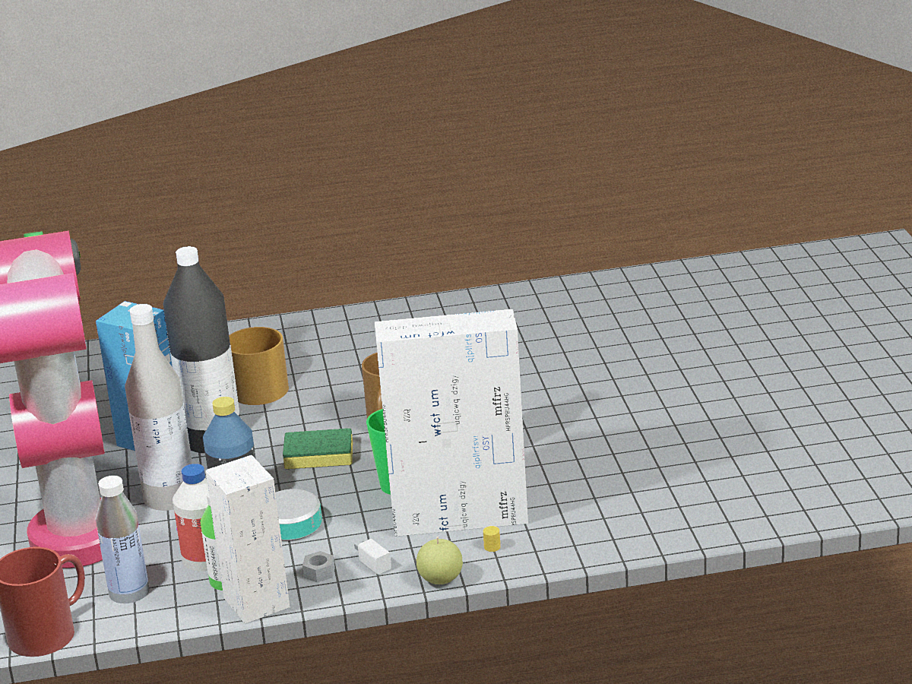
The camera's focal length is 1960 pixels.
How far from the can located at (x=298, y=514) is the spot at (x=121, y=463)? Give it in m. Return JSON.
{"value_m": 0.4}

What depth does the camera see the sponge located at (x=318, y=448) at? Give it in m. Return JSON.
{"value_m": 2.8}

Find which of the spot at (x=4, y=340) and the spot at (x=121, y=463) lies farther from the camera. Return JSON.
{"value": "spot at (x=121, y=463)"}

